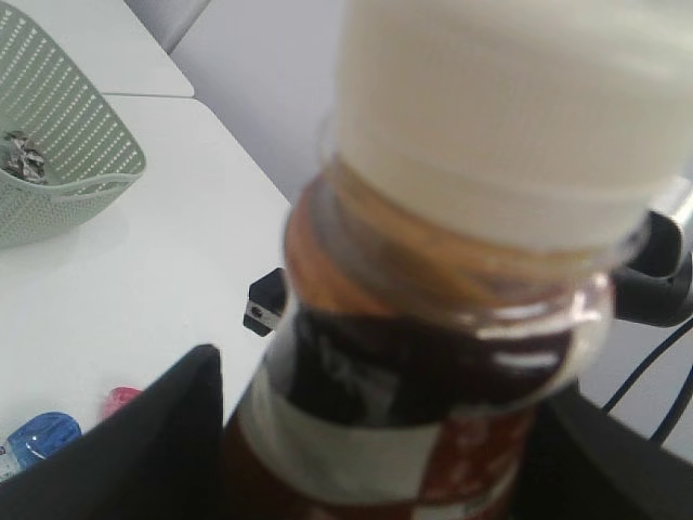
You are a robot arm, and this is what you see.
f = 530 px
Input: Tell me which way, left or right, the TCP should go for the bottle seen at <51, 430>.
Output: left
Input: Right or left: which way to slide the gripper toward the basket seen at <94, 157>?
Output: left
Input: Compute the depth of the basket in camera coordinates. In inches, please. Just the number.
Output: 19.2
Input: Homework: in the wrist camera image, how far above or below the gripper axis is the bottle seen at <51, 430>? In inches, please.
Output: down by 6.4
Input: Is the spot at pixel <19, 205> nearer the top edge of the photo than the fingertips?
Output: yes
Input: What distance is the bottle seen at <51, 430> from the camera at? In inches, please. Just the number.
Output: 13.5
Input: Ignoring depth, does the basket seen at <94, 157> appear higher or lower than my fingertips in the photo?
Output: higher
